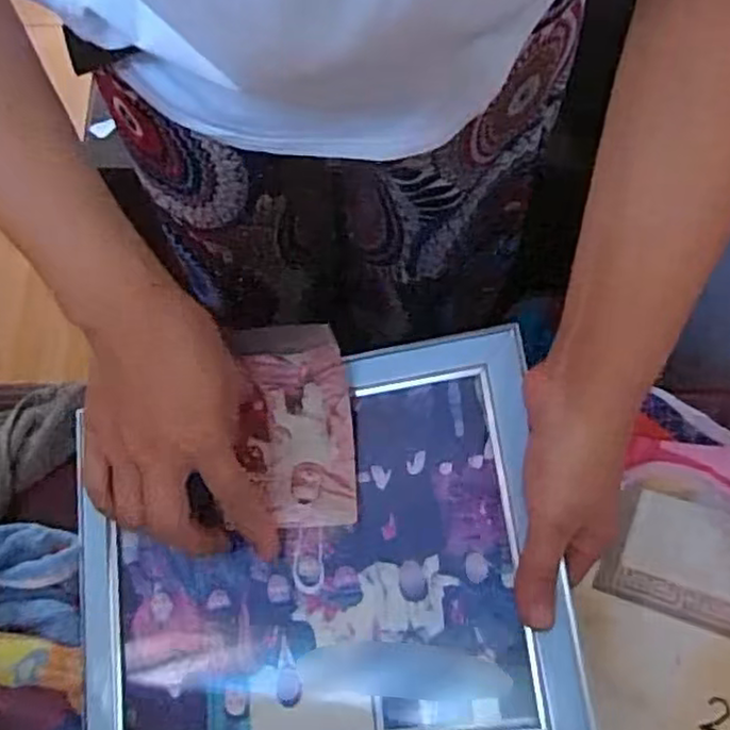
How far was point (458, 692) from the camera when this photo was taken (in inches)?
15.78

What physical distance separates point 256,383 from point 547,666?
0.761 ft

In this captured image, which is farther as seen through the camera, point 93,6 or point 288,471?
point 288,471

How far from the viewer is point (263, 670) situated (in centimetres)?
42.7

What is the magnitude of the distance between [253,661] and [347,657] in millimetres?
57

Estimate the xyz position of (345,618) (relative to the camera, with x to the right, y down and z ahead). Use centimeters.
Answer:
(-1.2, 14.9, 42.6)

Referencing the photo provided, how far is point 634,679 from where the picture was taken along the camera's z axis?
43.4 centimetres

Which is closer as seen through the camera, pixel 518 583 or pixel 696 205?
pixel 696 205

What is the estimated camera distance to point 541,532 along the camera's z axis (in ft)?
1.234

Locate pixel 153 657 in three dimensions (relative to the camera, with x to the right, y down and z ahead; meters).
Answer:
(-0.130, 0.179, 0.443)

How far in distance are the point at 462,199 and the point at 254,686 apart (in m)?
0.382

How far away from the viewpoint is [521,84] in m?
0.516

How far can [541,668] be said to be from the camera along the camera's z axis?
38.8cm

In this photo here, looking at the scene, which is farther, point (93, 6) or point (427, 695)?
point (427, 695)

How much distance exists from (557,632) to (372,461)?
13.9cm

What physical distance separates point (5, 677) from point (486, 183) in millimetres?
477

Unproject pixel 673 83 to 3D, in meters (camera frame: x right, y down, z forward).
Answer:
(0.134, -0.122, 0.329)

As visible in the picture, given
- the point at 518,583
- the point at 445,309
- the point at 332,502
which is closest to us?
the point at 518,583

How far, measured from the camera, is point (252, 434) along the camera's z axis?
1.500 feet

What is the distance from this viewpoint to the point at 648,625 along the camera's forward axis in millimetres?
446

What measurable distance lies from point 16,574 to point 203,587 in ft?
0.419

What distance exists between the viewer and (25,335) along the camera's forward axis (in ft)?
4.074

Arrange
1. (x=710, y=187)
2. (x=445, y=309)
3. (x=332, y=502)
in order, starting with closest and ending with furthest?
1. (x=710, y=187)
2. (x=332, y=502)
3. (x=445, y=309)
